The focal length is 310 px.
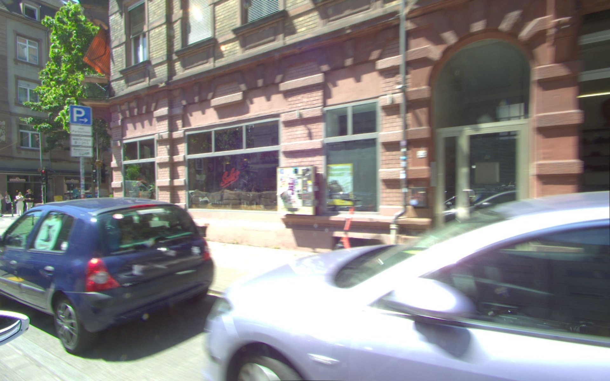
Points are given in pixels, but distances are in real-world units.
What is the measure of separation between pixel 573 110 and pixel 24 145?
36498mm

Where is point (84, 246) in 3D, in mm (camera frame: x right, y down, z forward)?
(-2201, 480, 3108)

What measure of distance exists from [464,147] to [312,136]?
369 inches

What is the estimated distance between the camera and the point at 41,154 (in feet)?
90.0

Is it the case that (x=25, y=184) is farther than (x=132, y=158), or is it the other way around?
(x=25, y=184)

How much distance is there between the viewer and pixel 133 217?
3.58 metres

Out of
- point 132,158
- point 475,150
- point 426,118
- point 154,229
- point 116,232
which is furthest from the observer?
point 475,150

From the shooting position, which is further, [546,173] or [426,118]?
[426,118]

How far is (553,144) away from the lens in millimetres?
4720

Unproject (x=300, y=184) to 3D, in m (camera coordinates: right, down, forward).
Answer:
(-0.10, -0.25, 6.88)

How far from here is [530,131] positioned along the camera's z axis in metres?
4.79

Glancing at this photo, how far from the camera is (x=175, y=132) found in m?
9.54

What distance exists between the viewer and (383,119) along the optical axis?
6125mm

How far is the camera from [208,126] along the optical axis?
8.74 m

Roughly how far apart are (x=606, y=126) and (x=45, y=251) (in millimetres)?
12283

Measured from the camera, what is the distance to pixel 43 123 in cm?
2278

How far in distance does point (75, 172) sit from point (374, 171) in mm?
31660

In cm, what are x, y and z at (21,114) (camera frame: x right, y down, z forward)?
(-2388, -661, 2621)

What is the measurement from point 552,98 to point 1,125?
35.1 meters

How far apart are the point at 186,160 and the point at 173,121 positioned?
4.00 ft

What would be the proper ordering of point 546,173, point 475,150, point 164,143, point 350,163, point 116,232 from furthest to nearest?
1. point 475,150
2. point 164,143
3. point 350,163
4. point 546,173
5. point 116,232

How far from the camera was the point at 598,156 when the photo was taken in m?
8.57

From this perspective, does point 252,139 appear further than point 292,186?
Yes
